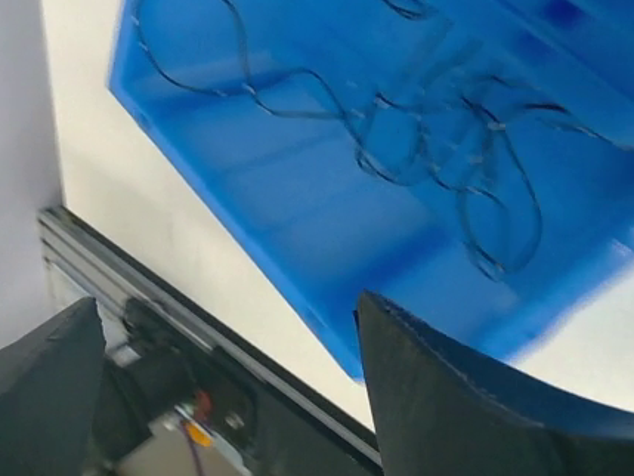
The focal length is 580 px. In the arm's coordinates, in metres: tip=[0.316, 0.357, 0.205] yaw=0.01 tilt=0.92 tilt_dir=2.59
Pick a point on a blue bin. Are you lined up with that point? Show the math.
Blue bin: at (373, 147)
Spot straight below the gripper: (535, 155)
Offset right in the picture ≈ -0.088 m
Offset up in the picture ≈ -0.016 m
Picture right, in the arm's axes = (cos(yaw), sin(yaw)) = (cos(0.01), sin(0.01)) = (1.000, 0.010)
Picture up, in the arm's axes = (-sin(yaw), cos(yaw)) = (-0.010, 1.000)
Move = offset right × picture right + offset up × picture up = -0.088 × (1.000, 0.010) + (-0.016) × (-0.010, 1.000) = (-0.088, -0.017) m
Goal = tip + move = (0.316, 0.357) + (-0.088, -0.017) = (0.228, 0.340) m
Distance to move = √((-0.088)² + (-0.017)²) = 0.090 m
Lined up (within 0.02 m)? 0.090 ≥ 0.02, so no
